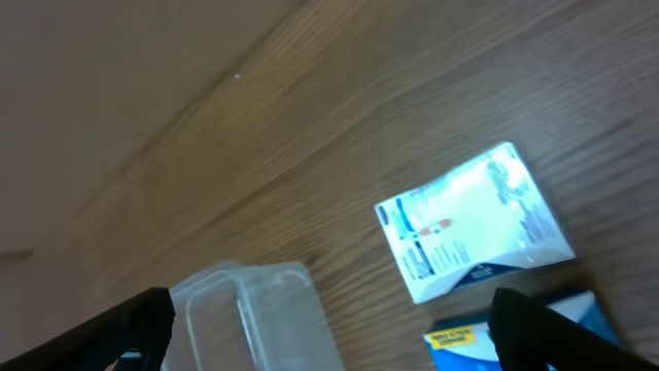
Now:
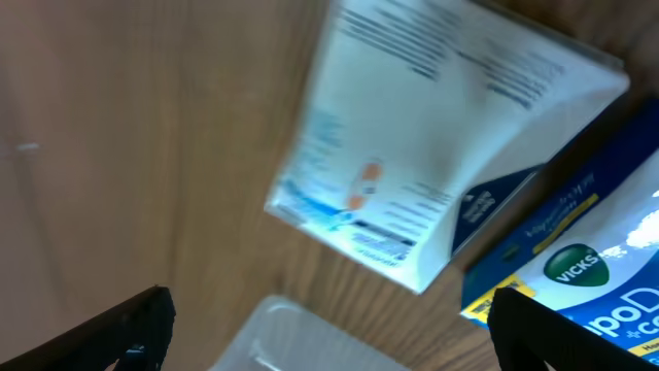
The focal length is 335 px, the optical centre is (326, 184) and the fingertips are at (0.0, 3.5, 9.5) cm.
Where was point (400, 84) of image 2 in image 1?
[488, 196]
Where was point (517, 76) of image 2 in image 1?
[535, 226]
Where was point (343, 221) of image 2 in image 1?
[410, 236]
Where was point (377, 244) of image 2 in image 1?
[416, 261]
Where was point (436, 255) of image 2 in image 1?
[441, 287]
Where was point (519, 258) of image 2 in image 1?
[483, 316]
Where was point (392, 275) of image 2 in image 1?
[408, 285]
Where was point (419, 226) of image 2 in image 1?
[444, 266]
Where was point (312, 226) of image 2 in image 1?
[391, 229]
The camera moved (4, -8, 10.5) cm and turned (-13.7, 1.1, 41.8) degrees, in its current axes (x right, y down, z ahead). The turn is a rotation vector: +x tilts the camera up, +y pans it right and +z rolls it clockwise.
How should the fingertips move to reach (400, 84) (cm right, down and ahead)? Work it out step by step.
In image 1: (488, 196)
Lens distortion: small
Corrected for the turn = (488, 196) rotated by (13.7, -1.1, -41.8) degrees = (426, 6)
Parallax in y = 6 - 84 = -78 px
Pixels from centre = 6 - 184 = -178 px
Depth = (focal length * move down - pixels from centre * move ahead) / parallax = (335 * (-8) - (-178) * 10.5) / (-78) = (-2680 - (-1869)) / (-78) = -811 / (-78) = 10.4 cm
Right of the camera = (x - centre x) * depth / focal length = (400 - 326) * 10.4 / 335 = 2.3 cm
Down from the camera = (y - centre y) * depth / focal length = (84 - 184) * 10.4 / 335 = -3.1 cm
Offset = (right, down, depth) - fingertips = (2.3, -3.1, 10.4) - (0.0, 3.5, 9.5) = (2.3, -6.6, 0.9) cm
If I closed now, would that point be between the fingertips? no
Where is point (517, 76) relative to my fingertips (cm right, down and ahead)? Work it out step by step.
In image 1: (535, 226)
Lens distortion: small
Corrected for the turn = (535, 226) rotated by (13.7, -1.1, -41.8) degrees = (482, -2)
Parallax in y = -2 - 76 = -78 px
Pixels from centre = -2 - 184 = -186 px
Depth = (focal length * move down - pixels from centre * move ahead) / parallax = (335 * (-8) - (-186) * 10.5) / (-78) = (-2680 - (-1953)) / (-78) = -727 / (-78) = 9.3 cm
Right of the camera = (x - centre x) * depth / focal length = (517 - 326) * 9.3 / 335 = 5.3 cm
Down from the camera = (y - centre y) * depth / focal length = (76 - 184) * 9.3 / 335 = -3.0 cm
Offset = (right, down, depth) - fingertips = (5.3, -3.0, 9.3) - (0.0, 3.5, 9.5) = (5.3, -6.5, -0.2) cm
If I closed now, would that point be between the fingertips? no
